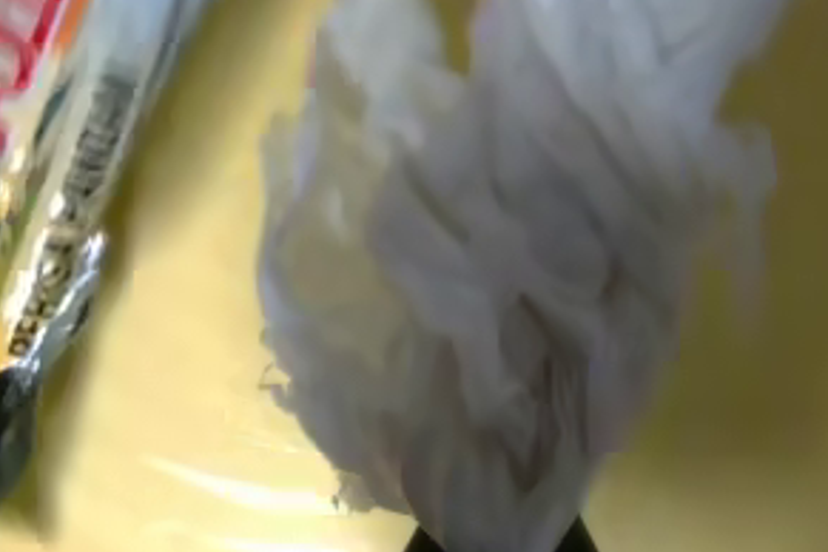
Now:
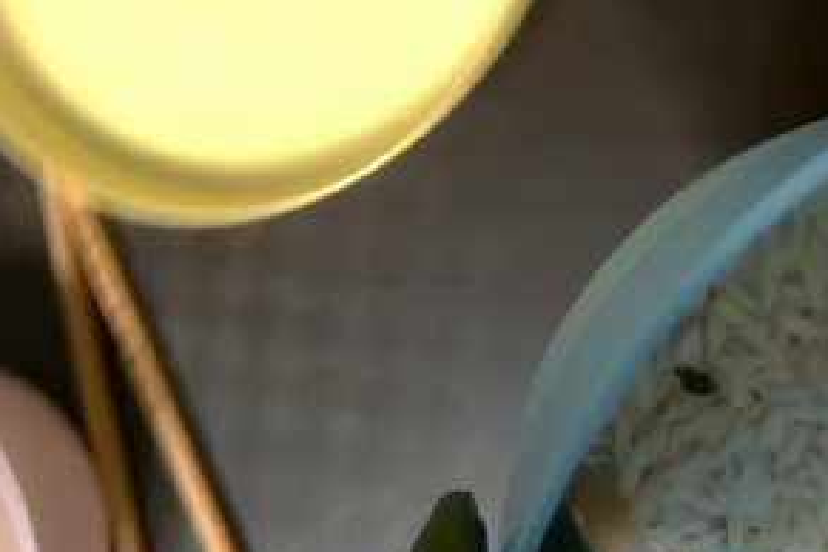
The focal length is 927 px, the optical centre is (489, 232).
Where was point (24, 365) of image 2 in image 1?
out of view
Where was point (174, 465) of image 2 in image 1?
out of view
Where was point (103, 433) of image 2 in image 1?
out of view
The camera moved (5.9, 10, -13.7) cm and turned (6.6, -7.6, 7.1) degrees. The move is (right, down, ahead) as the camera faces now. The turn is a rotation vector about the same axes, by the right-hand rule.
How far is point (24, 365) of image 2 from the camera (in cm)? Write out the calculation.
In image 1: out of view, so can't triangulate
Estimated depth ≈ 27.4 cm
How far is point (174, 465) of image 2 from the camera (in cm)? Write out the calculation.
In image 1: out of view, so can't triangulate
Estimated depth ≈ 26.0 cm
